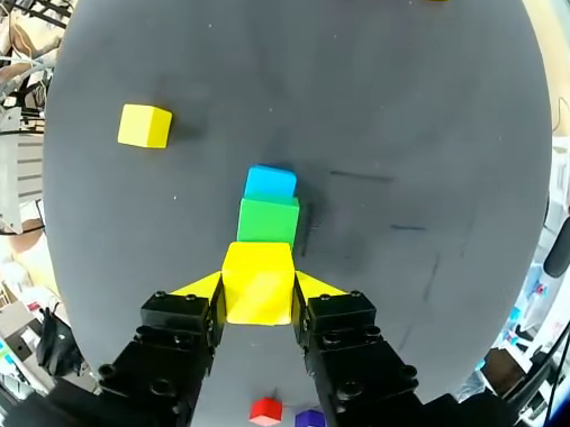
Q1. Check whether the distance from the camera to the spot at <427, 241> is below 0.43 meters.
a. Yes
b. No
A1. a. Yes

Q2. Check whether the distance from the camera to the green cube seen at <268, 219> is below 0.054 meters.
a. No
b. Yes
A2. a. No

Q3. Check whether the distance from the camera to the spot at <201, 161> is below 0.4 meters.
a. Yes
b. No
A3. a. Yes

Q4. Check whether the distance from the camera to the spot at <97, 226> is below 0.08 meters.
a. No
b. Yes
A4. a. No

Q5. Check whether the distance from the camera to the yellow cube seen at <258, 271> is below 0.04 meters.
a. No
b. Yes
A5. a. No

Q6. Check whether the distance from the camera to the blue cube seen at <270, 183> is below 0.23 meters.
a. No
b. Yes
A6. b. Yes

